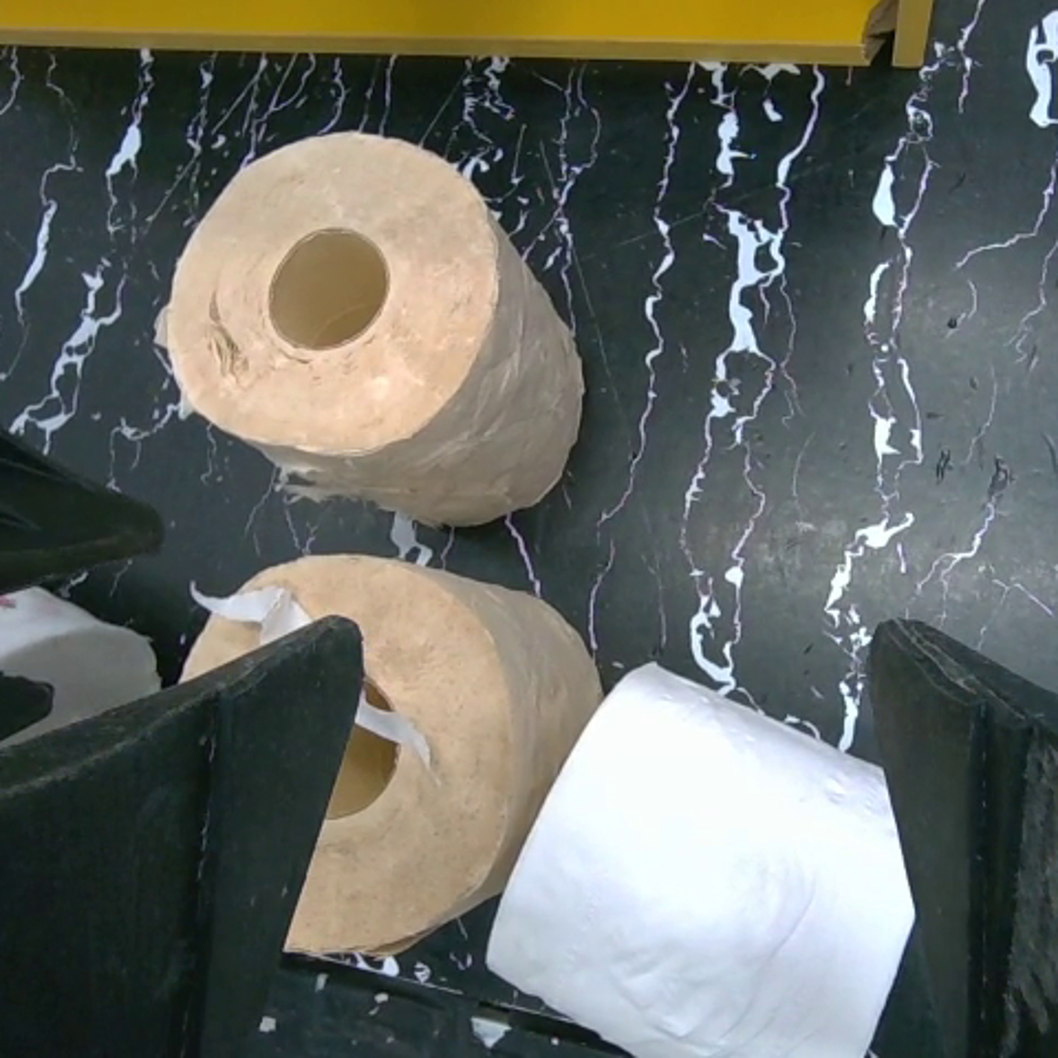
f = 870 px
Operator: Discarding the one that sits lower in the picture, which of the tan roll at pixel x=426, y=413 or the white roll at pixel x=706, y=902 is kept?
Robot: the tan roll
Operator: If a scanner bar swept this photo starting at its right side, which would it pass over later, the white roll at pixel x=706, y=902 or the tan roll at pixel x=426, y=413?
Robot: the tan roll
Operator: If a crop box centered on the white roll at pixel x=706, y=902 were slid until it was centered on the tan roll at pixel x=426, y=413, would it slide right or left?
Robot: left
